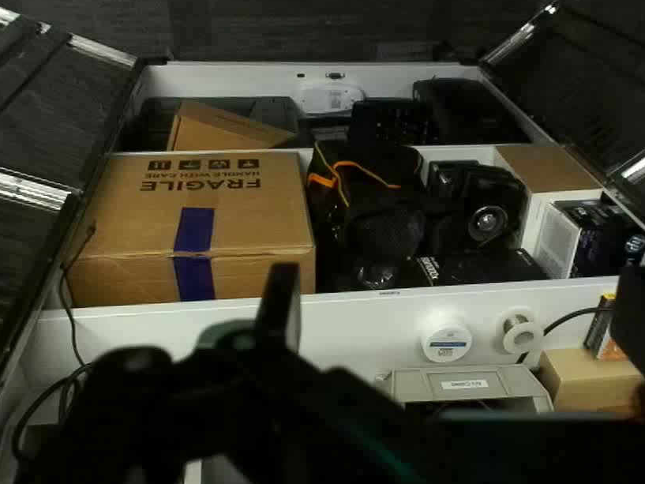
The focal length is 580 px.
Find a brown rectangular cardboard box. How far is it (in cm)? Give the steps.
Location: (197, 215)
Edge pixels: (94, 231), (308, 222)
Size in the image = √((308 − 94)² + (231 − 222)²) = 214 px
Actual size ≈ 29.4 cm
Distance = focal length × actual size ÷ size in the image = 580 × 29.4 ÷ 214 = 79.7 cm
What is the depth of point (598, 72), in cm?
114.5
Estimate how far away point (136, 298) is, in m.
0.782
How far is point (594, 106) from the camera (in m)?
1.095
